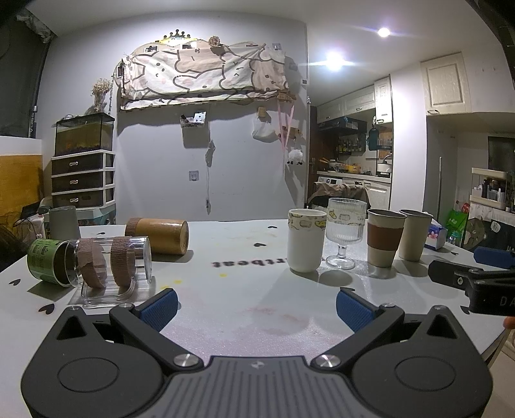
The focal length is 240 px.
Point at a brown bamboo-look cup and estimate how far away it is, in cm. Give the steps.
Pixel: (157, 236)
Edges: (155, 254), (157, 218)
Size in pixels = √((157 - 155)² + (254 - 218)²) = 36 px
True size ≈ 7.1 cm
Distance from the camera = focal length · true size / size in pixels = 240 · 7.1 / 36 = 47.3 cm
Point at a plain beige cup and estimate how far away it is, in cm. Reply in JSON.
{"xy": [414, 234], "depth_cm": 43.1}
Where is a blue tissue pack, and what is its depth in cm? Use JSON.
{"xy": [436, 236], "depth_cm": 49.8}
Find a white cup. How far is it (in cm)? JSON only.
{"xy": [304, 240], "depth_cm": 38.2}
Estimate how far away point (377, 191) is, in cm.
216.6
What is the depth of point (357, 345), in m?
0.066
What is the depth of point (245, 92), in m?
1.168
